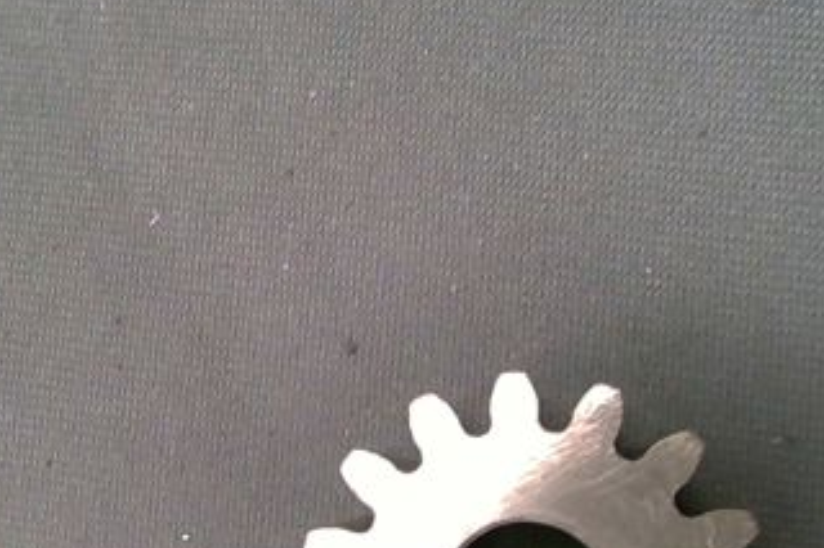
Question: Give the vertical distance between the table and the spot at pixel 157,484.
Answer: 0.0 centimeters

